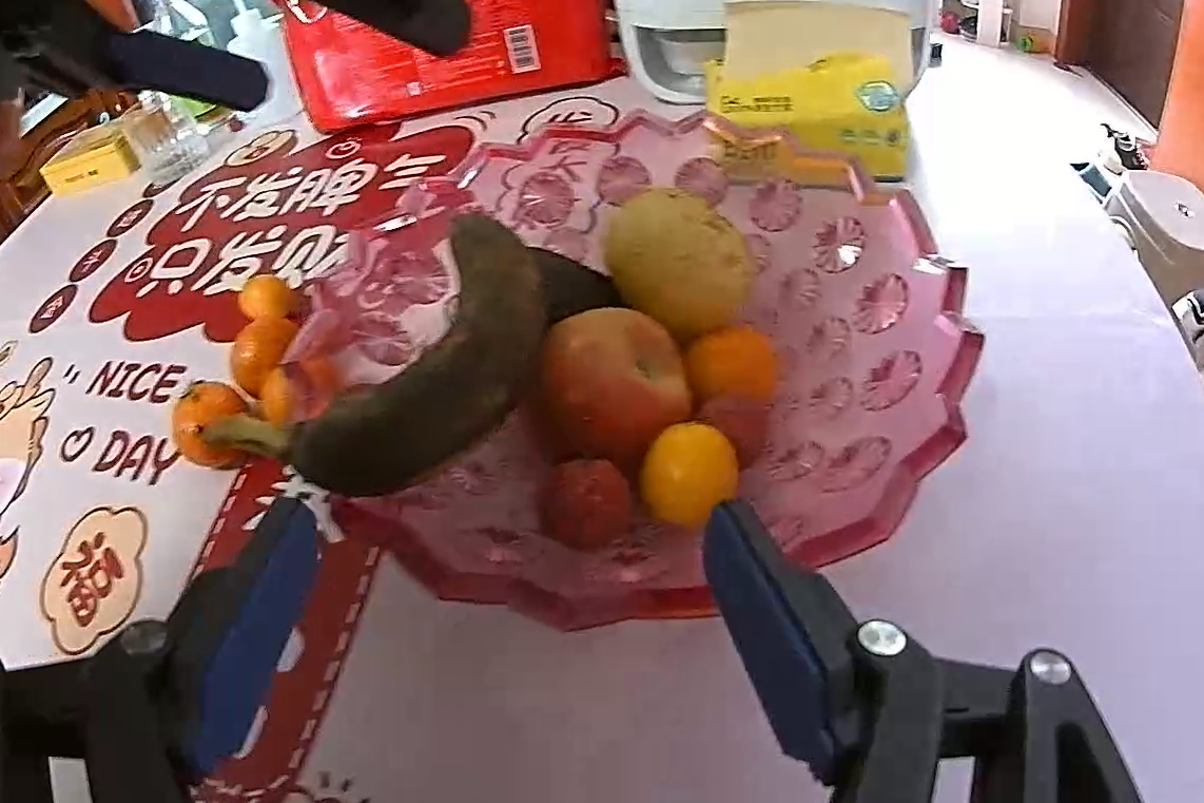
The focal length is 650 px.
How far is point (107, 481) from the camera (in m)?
0.32
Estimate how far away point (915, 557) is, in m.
0.20
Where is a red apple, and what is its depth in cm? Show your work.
Location: (609, 387)
Edge pixels: (539, 393), (688, 393)
Span in pixels = 688 - 539 = 149 px
True span: about 5.5 cm
Depth = focal length * true span / span in pixels = 650 * 5.5 / 149 = 24.0 cm
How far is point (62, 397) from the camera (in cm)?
38.8
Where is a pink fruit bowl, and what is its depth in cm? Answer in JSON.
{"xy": [861, 310], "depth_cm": 24.8}
